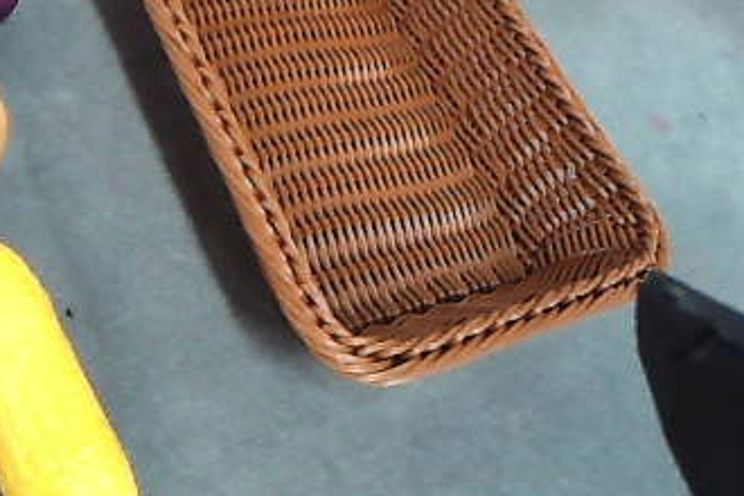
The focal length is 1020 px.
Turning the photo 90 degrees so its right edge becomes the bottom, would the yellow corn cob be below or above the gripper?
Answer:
above
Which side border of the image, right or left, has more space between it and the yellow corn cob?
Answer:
right
